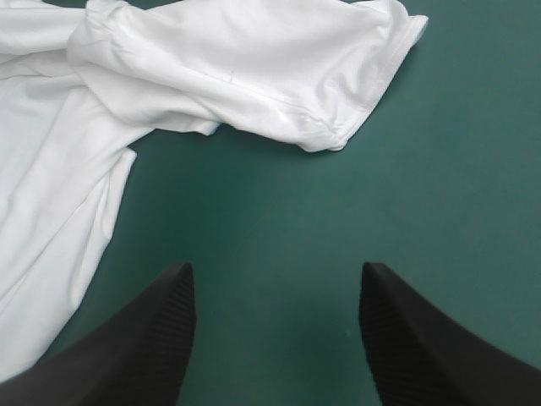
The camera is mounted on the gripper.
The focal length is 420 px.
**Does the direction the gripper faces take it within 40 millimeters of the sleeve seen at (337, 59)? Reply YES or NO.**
NO

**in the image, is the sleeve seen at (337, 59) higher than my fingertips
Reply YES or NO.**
YES.

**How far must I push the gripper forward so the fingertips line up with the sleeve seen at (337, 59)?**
Still 253 millimeters.

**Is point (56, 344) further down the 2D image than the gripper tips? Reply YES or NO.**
YES.

